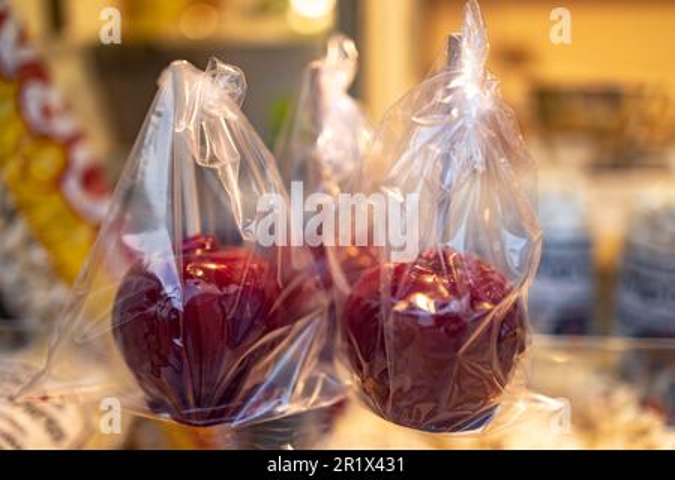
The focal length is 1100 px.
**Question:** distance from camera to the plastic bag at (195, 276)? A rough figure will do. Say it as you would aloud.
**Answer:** Eighteen inches.

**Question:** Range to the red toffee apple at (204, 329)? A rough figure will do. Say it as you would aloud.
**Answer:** Eighteen inches.

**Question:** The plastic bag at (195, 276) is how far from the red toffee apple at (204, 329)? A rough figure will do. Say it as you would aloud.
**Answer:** One inch.

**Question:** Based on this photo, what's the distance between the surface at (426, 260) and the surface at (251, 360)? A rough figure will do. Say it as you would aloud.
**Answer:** Three inches.

